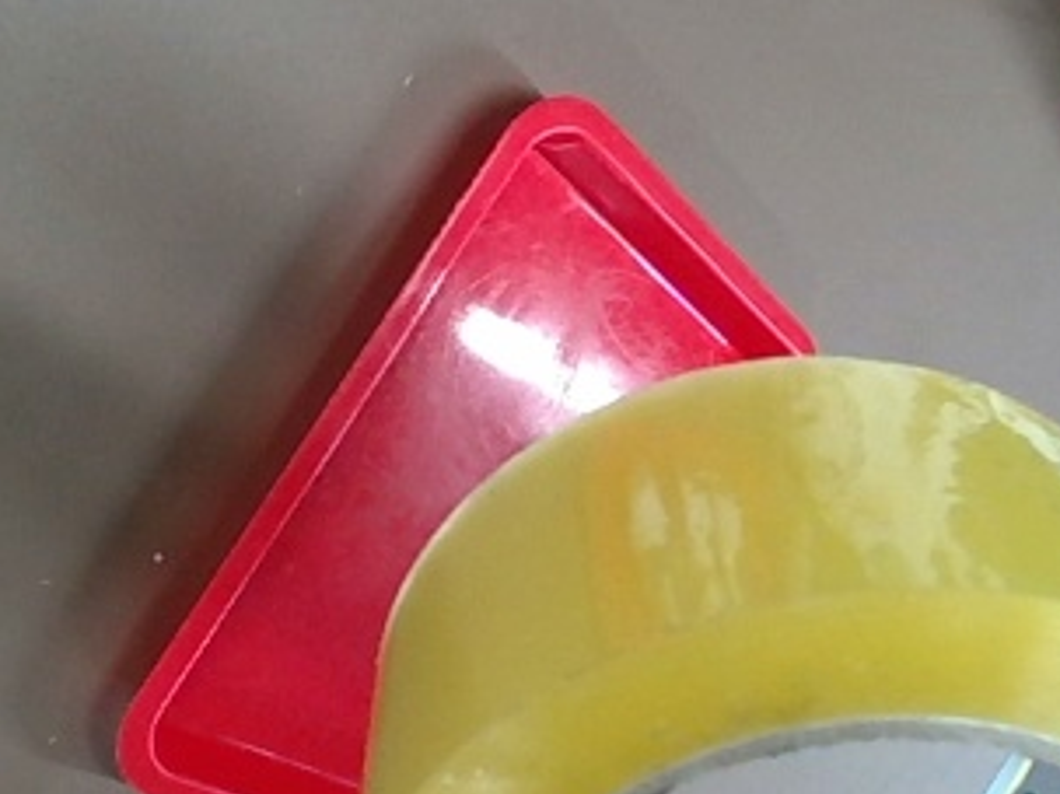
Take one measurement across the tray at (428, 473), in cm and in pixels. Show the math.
Actual size ~ 35.2 cm
Opposite edges: (146, 791), (687, 205)
Size in the image = sqrt((687 - 146)**2 + (791 - 205)**2) = 798 px
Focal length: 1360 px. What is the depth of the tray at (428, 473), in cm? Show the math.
Distance from the camera = focal length * actual size / size in the image = 1360 * 35.2 / 798 = 60.0 cm
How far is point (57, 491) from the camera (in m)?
0.514
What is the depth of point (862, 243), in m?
0.770
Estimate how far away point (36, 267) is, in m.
0.476
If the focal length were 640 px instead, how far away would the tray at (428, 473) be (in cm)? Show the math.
Distance from the camera = focal length * actual size / size in the image = 640 * 35.2 / 798 = 28.2 cm
